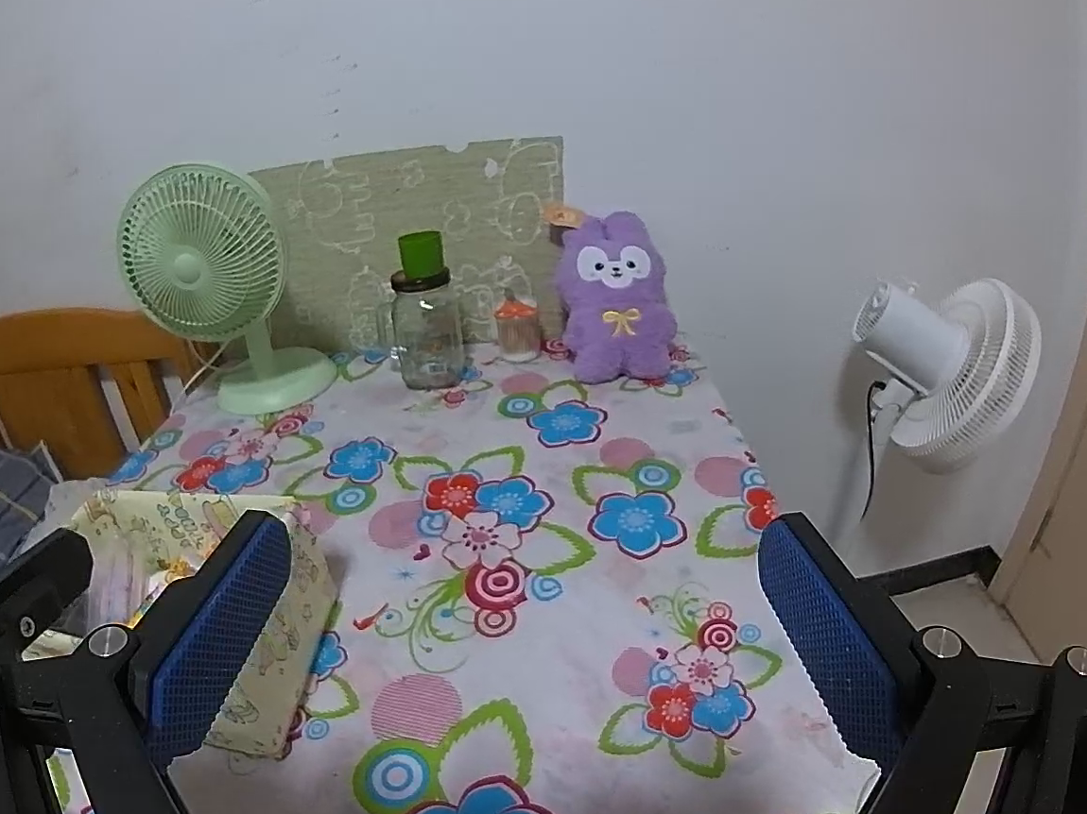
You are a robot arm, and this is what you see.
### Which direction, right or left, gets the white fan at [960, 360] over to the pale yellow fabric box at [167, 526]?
left

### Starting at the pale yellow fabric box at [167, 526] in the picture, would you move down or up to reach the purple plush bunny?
up

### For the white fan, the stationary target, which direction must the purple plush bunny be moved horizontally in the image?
right

